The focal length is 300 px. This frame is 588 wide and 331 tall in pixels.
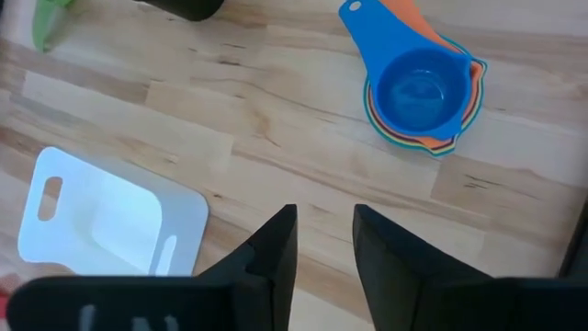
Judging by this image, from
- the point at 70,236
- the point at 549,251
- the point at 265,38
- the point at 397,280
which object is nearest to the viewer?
the point at 397,280

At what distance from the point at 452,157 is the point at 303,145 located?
0.461 ft

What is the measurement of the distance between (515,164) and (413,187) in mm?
81

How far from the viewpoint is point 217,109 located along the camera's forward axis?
13.89 inches

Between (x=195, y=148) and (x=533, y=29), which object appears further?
(x=195, y=148)

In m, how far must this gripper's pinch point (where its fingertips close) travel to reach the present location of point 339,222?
0.19

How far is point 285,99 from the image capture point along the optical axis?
12.61 inches

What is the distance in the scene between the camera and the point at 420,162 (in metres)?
0.27

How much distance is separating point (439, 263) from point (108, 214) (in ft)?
1.49

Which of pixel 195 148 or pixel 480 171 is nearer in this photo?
pixel 480 171

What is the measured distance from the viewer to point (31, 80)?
0.49 m

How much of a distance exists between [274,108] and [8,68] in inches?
20.46

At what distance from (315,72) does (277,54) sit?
0.05 metres

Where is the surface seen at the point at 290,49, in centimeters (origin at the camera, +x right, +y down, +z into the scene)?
(-0.6, -12.7, 31.9)

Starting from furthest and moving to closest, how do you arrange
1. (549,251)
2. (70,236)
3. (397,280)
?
(70,236) → (549,251) → (397,280)

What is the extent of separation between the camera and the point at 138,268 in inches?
15.16

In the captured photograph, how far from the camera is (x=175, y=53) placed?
379 millimetres

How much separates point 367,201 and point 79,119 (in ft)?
1.44

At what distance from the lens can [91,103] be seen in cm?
43.3

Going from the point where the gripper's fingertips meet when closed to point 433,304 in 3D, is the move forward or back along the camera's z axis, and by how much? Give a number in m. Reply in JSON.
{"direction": "back", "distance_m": 0.056}

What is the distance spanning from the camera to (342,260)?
29.2 cm

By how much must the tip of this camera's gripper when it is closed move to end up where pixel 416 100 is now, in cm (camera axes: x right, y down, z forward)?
(8.0, -6.8, 11.3)

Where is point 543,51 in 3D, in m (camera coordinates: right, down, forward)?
(0.206, -0.097, 0.244)

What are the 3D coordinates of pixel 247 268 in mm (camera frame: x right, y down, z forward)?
(-10, 21, 62)

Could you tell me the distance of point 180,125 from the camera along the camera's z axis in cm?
37.2

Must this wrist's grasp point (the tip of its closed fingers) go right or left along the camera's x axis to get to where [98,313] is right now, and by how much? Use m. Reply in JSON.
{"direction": "left", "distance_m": 0.034}

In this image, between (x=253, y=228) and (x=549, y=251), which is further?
(x=253, y=228)
